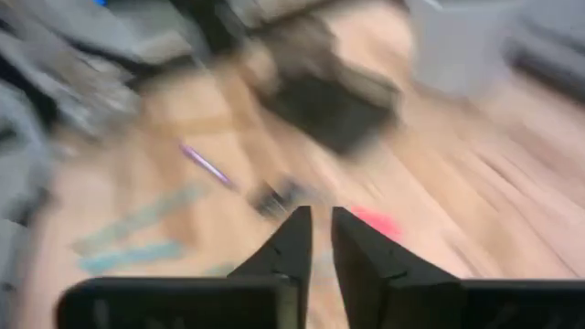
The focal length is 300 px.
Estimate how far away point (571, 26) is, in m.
0.392
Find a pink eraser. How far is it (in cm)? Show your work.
Position in the image: (377, 219)
Edge pixels: (357, 206), (399, 234)
Size in pixels = √((399 − 357)² + (234 − 206)²) = 50 px
True size ≈ 5.3 cm
Depth = focal length × true size / size in pixels = 300 × 5.3 / 50 = 31.8 cm
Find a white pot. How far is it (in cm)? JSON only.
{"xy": [460, 26], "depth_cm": 33.1}
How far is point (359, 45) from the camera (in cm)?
53.7
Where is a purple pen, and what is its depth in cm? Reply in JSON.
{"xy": [194, 155], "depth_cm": 44.4}
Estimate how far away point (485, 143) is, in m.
0.355
